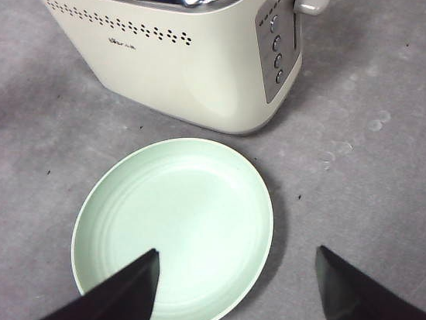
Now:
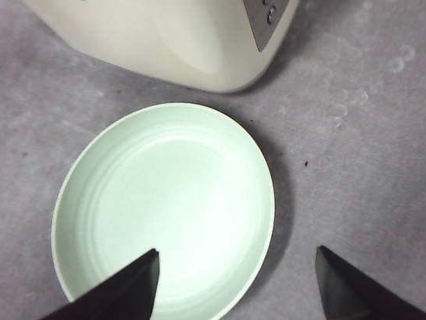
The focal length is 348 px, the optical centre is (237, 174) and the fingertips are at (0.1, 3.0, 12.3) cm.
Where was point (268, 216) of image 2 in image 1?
[266, 235]
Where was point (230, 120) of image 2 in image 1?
[239, 155]
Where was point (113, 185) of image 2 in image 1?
[129, 203]
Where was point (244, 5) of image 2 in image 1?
[261, 65]
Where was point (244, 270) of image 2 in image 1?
[243, 280]
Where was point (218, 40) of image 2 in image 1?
[237, 90]
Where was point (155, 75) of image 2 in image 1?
[175, 115]
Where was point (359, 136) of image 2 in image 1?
[343, 178]
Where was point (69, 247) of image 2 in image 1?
[85, 254]
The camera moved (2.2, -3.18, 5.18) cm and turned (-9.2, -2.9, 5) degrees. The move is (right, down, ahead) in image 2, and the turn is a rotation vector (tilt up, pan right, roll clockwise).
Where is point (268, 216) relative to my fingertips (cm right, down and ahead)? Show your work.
Match in image 1: (266, 235)
Lens distortion: small
Corrected for the turn = (266, 235) rotated by (9.2, 2.9, -5) degrees = (286, 175)
Disparity in y = 175 - 216 = -41 px
Pixels from centre = 175 - 174 = 1 px
Depth = (focal length · move down - pixels from centre · move ahead) / disparity = (348 · (-3.18) - 1 · 5.18) / (-41) = (-1106.64 - 5.18) / (-41) = -1111.82 / (-41) = 27.1 cm
Right of the camera = (x - centre x) · depth / focal length = (268 - 237) · 27.1 / 348 = 2.4 cm
Down from the camera = (y - centre y) · depth / focal length = (216 - 174) · 27.1 / 348 = 3.3 cm
Offset = (right, down, depth) - fingertips = (2.4, 3.3, 27.1) - (0.1, 3.0, 12.3) = (2.3, 0.3, 14.8) cm
Would closing now pinch that exact spot? no
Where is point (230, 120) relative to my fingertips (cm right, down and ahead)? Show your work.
Match in image 1: (239, 155)
Lens distortion: small
Corrected for the turn = (239, 155) rotated by (9.2, 2.9, -5) degrees = (253, 97)
Disparity in x = 253 - 230 = 23 px
Pixels from centre = 253 - 237 = 16 px
Depth = (focal length · move right - pixels from centre · move ahead) / disparity = (348 · 2.2 - 16 · 5.18) / 23 = (765.6 - 82.88) / 23 = 682.72 / 23 = 29.7 cm
Right of the camera = (x - centre x) · depth / focal length = (230 - 237) · 29.7 / 348 = -0.6 cm
Down from the camera = (y - centre y) · depth / focal length = (120 - 174) · 29.7 / 348 = -4.6 cm
Offset = (right, down, depth) - fingertips = (-0.6, -4.6, 29.7) - (0.1, 3.0, 12.3) = (-0.7, -7.6, 17.4) cm
Would closing now pinch that exact spot? no
